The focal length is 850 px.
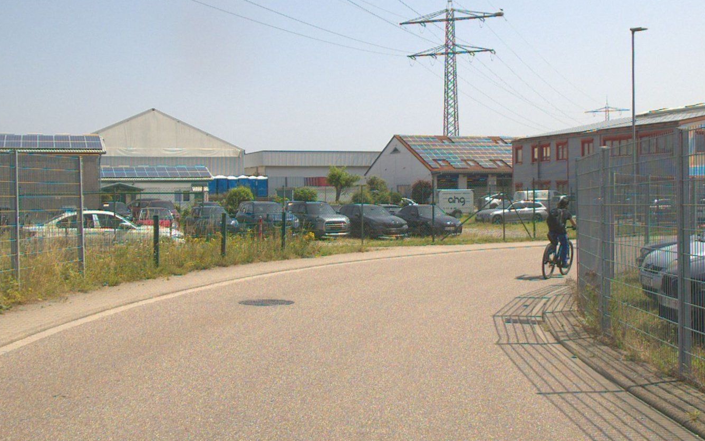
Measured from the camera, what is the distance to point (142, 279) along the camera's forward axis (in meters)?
15.4

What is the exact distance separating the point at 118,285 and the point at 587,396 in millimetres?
9622

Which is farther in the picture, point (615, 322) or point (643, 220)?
point (615, 322)

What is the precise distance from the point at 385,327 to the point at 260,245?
1013cm

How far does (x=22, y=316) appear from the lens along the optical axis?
10.8 meters

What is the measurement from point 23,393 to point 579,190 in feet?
26.8

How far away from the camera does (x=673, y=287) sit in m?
7.71

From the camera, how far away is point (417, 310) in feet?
40.3

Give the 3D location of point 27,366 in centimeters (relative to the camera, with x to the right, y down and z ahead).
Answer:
(-302, 129, 795)

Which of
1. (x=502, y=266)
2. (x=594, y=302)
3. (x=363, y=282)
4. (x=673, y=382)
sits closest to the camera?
(x=673, y=382)

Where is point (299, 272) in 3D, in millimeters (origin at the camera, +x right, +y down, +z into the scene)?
(-1122, 1044, 18019)

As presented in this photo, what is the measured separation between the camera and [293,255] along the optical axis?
2102cm

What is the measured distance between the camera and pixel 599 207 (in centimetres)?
1040

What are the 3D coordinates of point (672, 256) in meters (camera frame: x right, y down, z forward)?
(2.90, 0.31, 7.72)

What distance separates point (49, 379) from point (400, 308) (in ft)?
20.2

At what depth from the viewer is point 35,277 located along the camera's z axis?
1250 cm

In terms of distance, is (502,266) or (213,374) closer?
(213,374)

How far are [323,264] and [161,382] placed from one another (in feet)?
41.7

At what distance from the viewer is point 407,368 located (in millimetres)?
7890

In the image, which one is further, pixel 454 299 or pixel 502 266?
pixel 502 266

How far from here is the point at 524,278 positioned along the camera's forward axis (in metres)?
17.7

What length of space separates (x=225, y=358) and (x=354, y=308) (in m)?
4.25

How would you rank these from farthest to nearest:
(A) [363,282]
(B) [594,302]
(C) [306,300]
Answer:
(A) [363,282] → (C) [306,300] → (B) [594,302]
